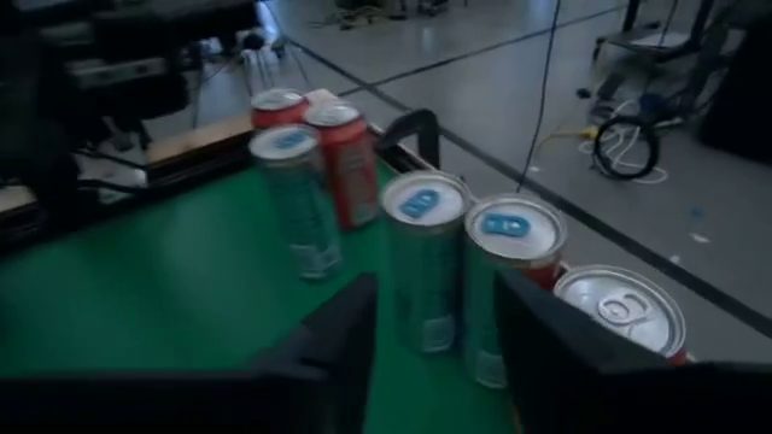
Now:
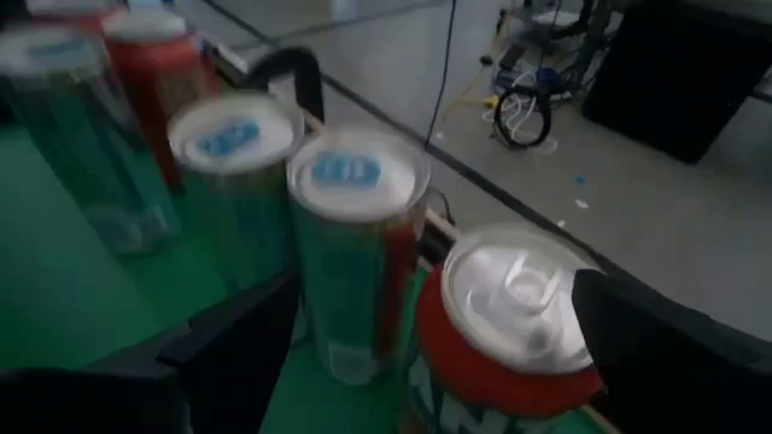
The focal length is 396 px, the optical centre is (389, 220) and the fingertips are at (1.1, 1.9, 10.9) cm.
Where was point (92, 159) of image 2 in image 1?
[302, 211]
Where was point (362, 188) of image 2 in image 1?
[517, 238]
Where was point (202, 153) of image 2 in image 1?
[404, 213]
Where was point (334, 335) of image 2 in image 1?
[484, 345]
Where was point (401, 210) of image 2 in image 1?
[548, 254]
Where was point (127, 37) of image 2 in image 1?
[321, 124]
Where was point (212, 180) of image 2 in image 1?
[409, 230]
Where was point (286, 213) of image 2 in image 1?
[454, 253]
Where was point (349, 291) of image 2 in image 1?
[502, 310]
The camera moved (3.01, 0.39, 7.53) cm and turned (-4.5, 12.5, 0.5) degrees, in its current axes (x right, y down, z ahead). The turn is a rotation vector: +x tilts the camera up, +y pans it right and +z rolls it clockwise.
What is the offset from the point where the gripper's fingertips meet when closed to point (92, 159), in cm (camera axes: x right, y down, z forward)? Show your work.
Same point in image 1: (302, 211)
Lens distortion: small
With the camera's turn undone = (302, 211) rotated by (4.5, -12.5, -0.5) degrees = (204, 179)
Disparity in x = 204 - 92 = 112 px
Pixels from centre = 204 - 389 = -185 px
Depth = (focal length * move right - pixels from centre * move ahead) / disparity = (396 * 3.01 - (-185) * 7.53) / 112 = (1191.96 - (-1393.05)) / 112 = 2585.01 / 112 = 23.1 cm
Right of the camera ~ -17.6 cm
Down from the camera ~ -3.6 cm
Offset = (right, down, depth) - fingertips = (-17.6, -3.6, 23.1) - (1.1, 1.9, 10.9) = (-18.7, -5.5, 12.2) cm
If I closed now, would that point be between the fingertips? no
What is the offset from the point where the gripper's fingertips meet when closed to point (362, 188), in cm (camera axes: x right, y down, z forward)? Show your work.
Same point in image 1: (517, 238)
Lens distortion: small
With the camera's turn undone = (517, 238) rotated by (4.5, -12.5, -0.5) degrees = (426, 206)
Disparity in x = 426 - 362 = 64 px
Pixels from centre = 426 - 389 = 37 px
Depth = (focal length * move right - pixels from centre * move ahead) / disparity = (396 * 3.01 - 37 * 7.53) / 64 = (1191.96 - 278.61) / 64 = 913.35 / 64 = 14.3 cm
Right of the camera = (x - centre x) * depth / focal length = (362 - 389) * 14.3 / 396 = -1.0 cm
Down from the camera = (y - centre y) * depth / focal length = (188 - 220) * 14.3 / 396 = -1.2 cm
Offset = (right, down, depth) - fingertips = (-1.0, -1.2, 14.3) - (1.1, 1.9, 10.9) = (-2.1, -3.1, 3.4) cm
If I closed now, would that point be between the fingertips? no
